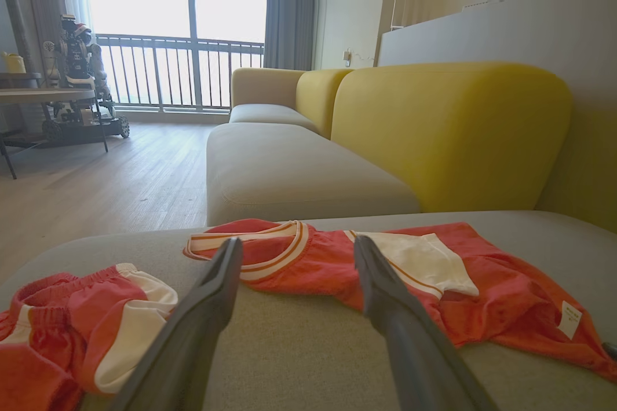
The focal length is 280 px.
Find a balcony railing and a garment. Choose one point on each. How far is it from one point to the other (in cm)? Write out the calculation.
Balcony railing: at (168, 71), depth ≈ 352.3 cm
Garment: at (500, 310), depth ≈ 27.3 cm
Offset across the image ≈ 268.6 cm
Depth offset = 352.3 - 27.3 = 325.0 cm
Straight-line distance = sqrt(offset across the image^2 + depth offset^2) = sqrt(268.6^2 + 325.0^2) = 421.6 cm
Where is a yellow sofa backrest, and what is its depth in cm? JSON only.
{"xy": [459, 125], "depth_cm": 71.8}
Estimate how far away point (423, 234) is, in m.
0.45
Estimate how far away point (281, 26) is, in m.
3.32
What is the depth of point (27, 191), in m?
1.47
